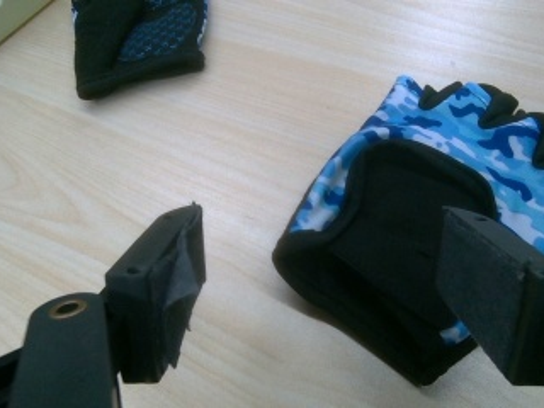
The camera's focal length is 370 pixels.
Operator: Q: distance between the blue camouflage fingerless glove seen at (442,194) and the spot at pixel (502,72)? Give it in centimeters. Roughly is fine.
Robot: 9 centimeters
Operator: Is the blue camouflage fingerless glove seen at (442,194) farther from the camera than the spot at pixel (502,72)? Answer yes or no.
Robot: No
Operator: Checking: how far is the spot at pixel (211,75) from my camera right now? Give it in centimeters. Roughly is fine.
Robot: 20 centimeters
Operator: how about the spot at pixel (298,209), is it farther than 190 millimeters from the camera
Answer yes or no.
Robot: No
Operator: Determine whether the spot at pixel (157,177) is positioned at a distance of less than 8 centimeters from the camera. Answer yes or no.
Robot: No
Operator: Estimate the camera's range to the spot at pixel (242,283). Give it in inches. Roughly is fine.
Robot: 6 inches
